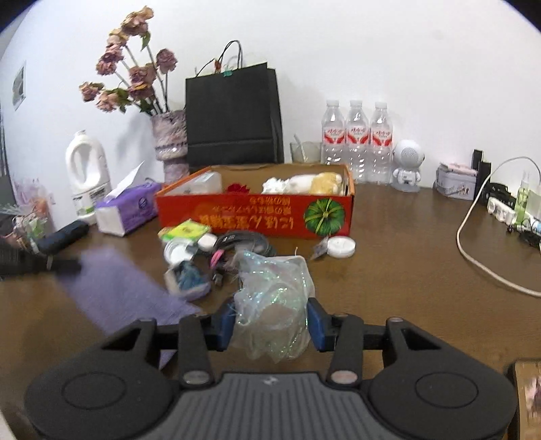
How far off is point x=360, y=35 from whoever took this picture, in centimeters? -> Maybe 47.4 centimeters.
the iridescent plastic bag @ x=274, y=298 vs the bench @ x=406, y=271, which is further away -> The more distant is the bench.
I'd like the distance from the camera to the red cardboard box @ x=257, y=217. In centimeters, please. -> About 38.0 centimeters.
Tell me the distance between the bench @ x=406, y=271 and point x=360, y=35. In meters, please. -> Looks like 0.630 meters.
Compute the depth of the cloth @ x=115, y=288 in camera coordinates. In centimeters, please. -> About 29.4 centimeters.
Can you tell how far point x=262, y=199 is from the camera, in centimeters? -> Looks like 36.2 centimeters.
